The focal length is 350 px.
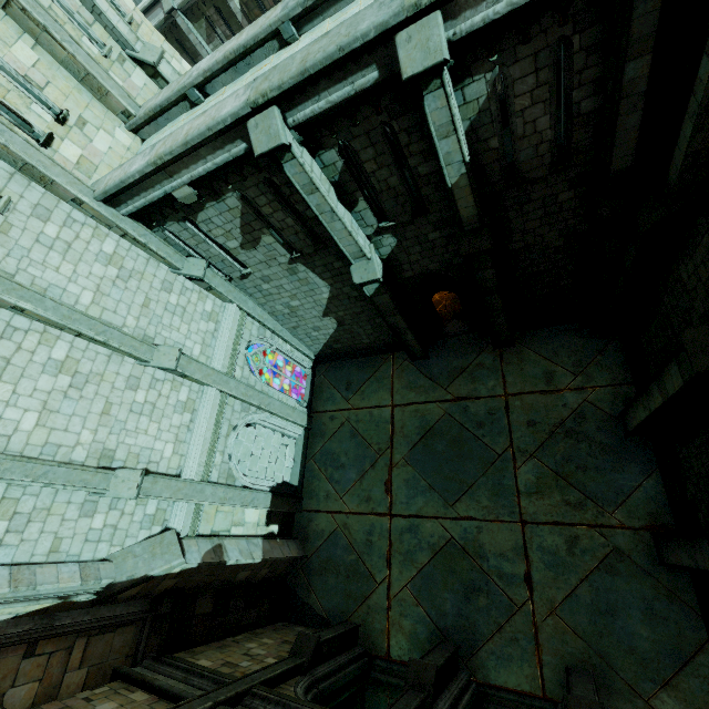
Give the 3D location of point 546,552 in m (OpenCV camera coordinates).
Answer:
(5.50, 5.66, 10.14)

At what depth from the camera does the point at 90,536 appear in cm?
820

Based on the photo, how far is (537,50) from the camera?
19.9 ft

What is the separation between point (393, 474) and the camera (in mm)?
13117

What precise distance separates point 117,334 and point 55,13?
887 centimetres

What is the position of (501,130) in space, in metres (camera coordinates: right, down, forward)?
(3.04, -4.64, 7.34)

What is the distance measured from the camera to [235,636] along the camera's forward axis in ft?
35.4

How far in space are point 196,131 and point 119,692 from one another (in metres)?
11.9

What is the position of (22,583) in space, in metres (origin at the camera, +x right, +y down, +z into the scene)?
(-6.28, 4.33, 6.71)

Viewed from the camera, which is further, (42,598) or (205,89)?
(205,89)

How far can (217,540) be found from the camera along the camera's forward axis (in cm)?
1058

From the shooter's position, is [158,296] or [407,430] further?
[407,430]

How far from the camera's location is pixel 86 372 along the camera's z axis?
28.7 feet

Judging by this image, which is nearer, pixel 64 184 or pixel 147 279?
pixel 64 184

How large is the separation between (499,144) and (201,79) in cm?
793

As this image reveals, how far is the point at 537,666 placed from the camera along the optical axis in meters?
9.26

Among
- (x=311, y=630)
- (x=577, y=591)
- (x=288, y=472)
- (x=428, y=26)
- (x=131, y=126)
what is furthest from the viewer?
(x=288, y=472)

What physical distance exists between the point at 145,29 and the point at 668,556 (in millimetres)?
21826

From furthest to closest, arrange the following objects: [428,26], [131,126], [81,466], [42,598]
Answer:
[131,126]
[81,466]
[42,598]
[428,26]

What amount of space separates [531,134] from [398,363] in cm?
928

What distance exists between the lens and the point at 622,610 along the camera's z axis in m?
8.97

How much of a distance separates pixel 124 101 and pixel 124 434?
9.56 m

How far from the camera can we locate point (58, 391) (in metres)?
8.17
